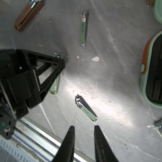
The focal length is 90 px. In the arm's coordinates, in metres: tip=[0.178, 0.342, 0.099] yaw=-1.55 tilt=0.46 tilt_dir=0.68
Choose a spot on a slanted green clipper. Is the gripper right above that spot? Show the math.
Slanted green clipper: at (86, 108)
Going straight down, the gripper lands at: (93, 102)
Offset right in the image ≈ -0.014 m
Offset up in the image ≈ -0.015 m
Image right, in the arm's axes = (cos(yaw), sin(yaw)) = (cos(-1.55), sin(-1.55)) = (0.021, -1.000)
Image up, in the arm's axes = (-sin(yaw), cos(yaw)) = (1.000, 0.021)
Move = offset right × image right + offset up × image up = -0.014 × (0.021, -1.000) + (-0.015) × (1.000, 0.021) = (-0.015, 0.014) m
Goal = tip + move = (0.178, 0.342) + (-0.015, 0.014) = (0.163, 0.356) m
Distance to move = √((-0.015)² + 0.014²) = 0.021 m
Lined up (within 0.02 m)? 0.021 ≥ 0.02, so no
